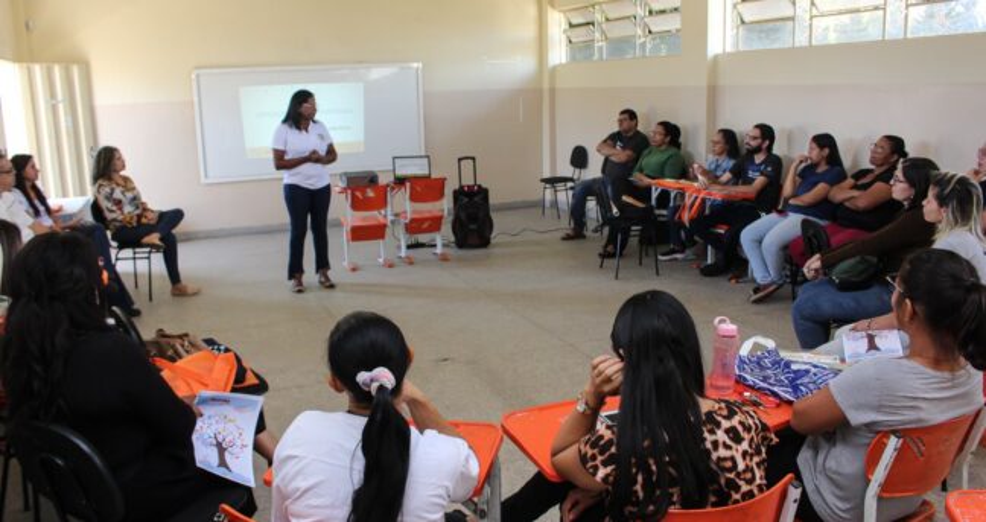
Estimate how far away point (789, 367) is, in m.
2.293
